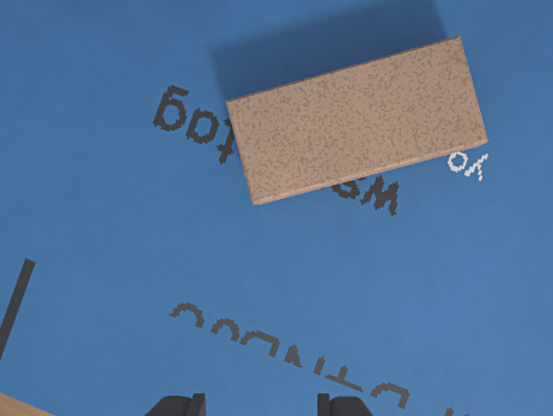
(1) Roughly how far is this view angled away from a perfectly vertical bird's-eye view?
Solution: around 8 deg
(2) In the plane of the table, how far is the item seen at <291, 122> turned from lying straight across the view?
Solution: around 15 deg
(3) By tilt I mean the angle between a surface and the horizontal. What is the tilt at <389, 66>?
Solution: around 0 deg
